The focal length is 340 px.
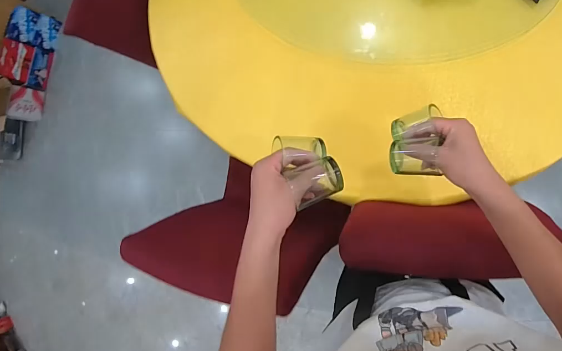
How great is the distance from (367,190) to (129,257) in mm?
538

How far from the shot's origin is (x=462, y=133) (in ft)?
1.229

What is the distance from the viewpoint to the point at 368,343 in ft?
1.213

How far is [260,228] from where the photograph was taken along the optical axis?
40.6 cm

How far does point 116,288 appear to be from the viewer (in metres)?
2.066

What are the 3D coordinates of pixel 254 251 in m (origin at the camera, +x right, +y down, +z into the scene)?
(-0.034, 0.089, 0.402)

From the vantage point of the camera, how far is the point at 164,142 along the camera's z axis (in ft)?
6.284

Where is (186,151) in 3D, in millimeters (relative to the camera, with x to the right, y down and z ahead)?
(-537, -129, 1874)

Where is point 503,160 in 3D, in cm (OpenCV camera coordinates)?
(45.1, -3.2, 59.2)

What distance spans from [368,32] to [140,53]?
28.95 inches

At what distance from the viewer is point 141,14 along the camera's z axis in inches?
37.61

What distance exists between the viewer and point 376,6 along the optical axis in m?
0.689

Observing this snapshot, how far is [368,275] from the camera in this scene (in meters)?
0.555

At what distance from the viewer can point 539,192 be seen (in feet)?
3.996
